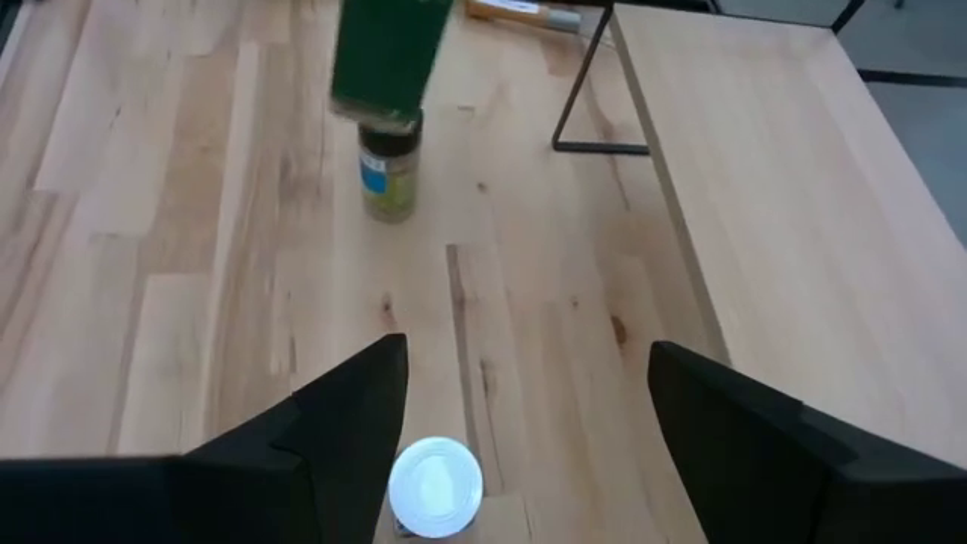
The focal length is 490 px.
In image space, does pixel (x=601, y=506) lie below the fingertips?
yes
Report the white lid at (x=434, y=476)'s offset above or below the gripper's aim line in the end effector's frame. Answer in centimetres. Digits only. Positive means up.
-11.5
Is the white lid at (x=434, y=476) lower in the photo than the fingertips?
yes
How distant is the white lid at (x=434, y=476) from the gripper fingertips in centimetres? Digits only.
14.9
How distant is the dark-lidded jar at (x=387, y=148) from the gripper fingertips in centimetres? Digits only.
25.6
